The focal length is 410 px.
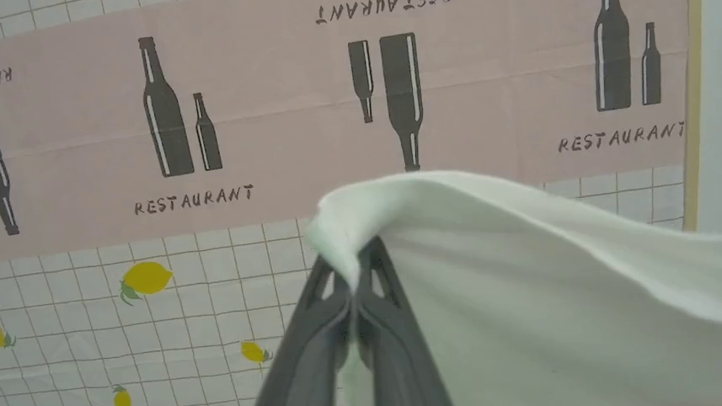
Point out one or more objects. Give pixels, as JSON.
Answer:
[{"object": "shirt", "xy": [598, 324]}]

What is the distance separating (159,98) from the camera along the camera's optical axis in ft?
1.640

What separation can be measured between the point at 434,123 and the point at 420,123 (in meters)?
0.017

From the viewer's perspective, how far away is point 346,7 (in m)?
0.487

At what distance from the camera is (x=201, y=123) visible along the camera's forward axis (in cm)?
50.9

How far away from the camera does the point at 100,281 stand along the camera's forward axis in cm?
54.7

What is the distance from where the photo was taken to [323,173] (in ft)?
1.732

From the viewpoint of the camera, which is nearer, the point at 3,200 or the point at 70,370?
the point at 3,200

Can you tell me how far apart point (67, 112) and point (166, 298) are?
0.273 metres

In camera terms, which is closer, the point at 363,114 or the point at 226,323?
the point at 363,114

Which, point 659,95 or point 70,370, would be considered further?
point 70,370

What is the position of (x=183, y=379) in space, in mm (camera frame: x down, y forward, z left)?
(260, 582, 261)

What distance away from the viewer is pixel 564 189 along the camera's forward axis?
535mm

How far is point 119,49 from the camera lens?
485mm

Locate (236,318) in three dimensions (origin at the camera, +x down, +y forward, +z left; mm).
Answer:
(162, 565, 175)

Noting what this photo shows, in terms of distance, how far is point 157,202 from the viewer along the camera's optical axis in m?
0.528

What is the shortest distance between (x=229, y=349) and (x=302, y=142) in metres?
0.313

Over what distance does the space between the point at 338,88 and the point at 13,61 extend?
1.330ft
